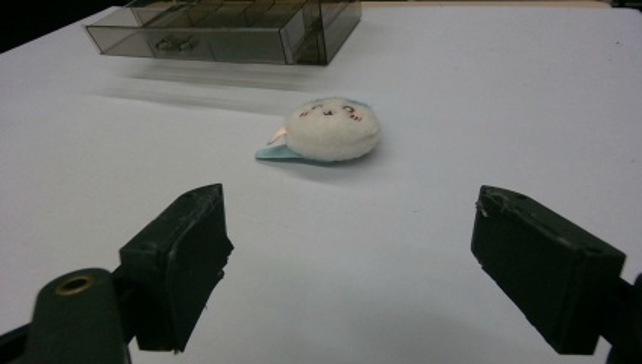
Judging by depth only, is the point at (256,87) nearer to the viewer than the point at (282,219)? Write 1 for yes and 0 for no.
0

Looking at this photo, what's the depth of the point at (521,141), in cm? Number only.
22.3

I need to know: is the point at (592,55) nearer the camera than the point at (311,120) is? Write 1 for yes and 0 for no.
0

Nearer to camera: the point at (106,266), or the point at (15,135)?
point at (106,266)

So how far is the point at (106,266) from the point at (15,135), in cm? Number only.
22.4

